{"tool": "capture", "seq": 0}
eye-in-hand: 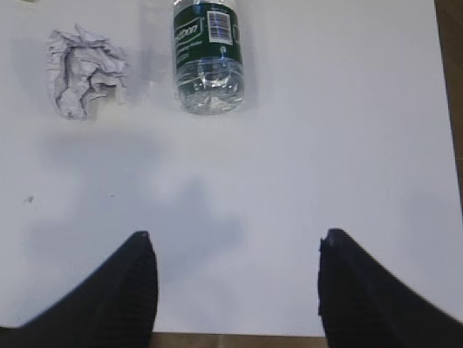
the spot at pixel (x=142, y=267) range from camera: 0.102 meters.
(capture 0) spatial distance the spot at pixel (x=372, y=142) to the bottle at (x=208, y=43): 0.186 meters.
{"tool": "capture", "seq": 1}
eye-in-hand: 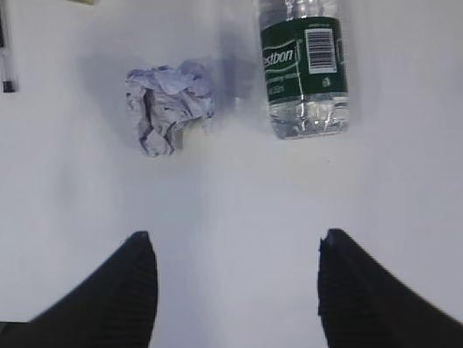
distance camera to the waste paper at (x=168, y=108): 0.303 meters.
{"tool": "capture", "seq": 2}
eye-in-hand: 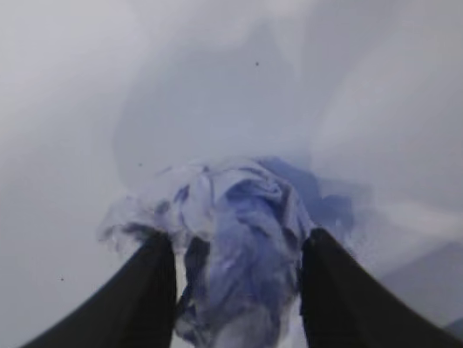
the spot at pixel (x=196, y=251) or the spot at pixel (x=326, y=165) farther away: The spot at pixel (x=326, y=165).
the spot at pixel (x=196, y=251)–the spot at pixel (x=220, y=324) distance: 0.017 meters.
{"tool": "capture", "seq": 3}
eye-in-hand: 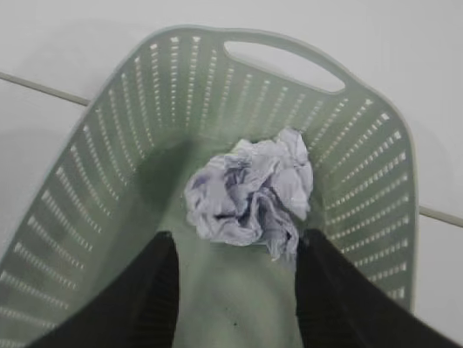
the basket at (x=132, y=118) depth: 0.236 meters.
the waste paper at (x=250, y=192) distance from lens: 0.237 meters.
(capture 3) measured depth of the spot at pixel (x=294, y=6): 0.357 meters.
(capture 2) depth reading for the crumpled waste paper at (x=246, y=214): 0.103 meters.
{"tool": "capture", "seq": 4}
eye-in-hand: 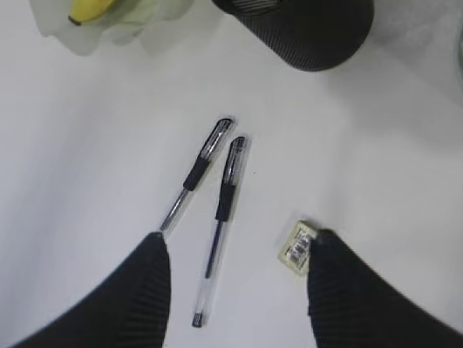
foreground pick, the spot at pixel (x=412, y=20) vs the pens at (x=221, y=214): The spot at pixel (x=412, y=20).
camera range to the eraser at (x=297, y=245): 0.306 meters.
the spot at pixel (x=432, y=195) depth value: 0.275 meters.
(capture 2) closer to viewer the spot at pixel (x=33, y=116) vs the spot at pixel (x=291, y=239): The spot at pixel (x=291, y=239).
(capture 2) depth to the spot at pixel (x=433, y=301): 0.158 meters.
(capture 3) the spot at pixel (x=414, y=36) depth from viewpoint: 0.365 meters.
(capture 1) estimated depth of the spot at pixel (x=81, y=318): 0.078 meters.
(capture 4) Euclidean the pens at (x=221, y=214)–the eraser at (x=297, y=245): 0.068 meters.
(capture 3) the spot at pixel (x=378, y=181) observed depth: 0.229 meters.
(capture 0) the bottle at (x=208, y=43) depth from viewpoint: 0.358 meters.
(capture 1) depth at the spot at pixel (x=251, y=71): 0.353 meters.
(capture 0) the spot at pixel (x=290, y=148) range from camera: 0.405 meters.
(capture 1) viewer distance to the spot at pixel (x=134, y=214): 0.360 meters.
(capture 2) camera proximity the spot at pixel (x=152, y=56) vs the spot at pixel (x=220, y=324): The spot at pixel (x=220, y=324).
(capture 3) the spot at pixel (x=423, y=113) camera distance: 0.334 meters.
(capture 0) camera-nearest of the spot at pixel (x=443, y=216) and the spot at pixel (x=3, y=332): The spot at pixel (x=3, y=332).
